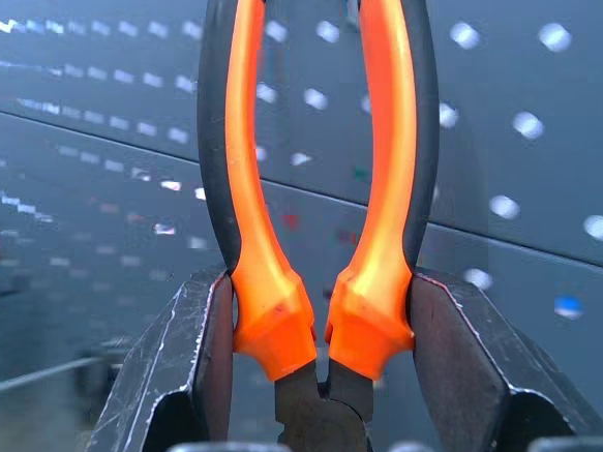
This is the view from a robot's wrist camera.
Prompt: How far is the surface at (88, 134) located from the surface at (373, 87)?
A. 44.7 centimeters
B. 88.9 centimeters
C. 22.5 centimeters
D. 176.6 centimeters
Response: C

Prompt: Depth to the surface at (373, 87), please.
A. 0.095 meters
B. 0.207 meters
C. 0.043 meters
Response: A

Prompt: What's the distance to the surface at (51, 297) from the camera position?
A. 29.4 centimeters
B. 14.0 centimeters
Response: A

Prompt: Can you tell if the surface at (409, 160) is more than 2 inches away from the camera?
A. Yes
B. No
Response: A

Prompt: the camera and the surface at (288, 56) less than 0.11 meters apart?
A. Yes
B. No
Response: B

